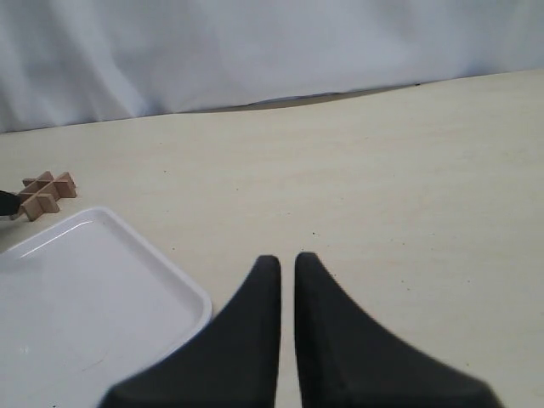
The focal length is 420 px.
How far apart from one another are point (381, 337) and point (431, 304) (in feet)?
0.918

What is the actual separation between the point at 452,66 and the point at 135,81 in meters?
0.498

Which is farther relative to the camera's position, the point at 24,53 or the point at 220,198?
the point at 24,53

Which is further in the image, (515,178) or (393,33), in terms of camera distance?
(393,33)

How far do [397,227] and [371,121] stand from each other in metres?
0.224

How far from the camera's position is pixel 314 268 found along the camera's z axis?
10.4 cm

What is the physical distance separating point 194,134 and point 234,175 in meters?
0.150

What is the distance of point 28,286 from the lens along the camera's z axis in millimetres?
398

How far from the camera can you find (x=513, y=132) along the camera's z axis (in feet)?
1.675

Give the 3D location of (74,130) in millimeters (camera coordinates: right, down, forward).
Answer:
(-330, -95, 710)

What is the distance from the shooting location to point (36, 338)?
0.342 m

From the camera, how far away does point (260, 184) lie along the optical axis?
1.608ft

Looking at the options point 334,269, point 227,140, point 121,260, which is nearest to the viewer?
point 334,269

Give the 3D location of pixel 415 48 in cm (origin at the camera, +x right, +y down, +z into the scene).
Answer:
(21.3, -20.6, 62.4)

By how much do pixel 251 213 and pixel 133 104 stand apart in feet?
1.219

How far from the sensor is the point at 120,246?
1.413 feet

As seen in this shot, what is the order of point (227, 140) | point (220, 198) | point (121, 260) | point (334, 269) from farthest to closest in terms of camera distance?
point (227, 140) > point (220, 198) > point (121, 260) > point (334, 269)

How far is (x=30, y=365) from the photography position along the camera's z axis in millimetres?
318

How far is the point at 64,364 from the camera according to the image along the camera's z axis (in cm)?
31.5

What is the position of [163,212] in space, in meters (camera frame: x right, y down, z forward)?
(-0.121, 0.028, 0.474)

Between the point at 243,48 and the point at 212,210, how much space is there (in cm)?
28.8

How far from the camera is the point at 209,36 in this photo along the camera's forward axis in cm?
62.5

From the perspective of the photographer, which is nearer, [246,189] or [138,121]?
[246,189]
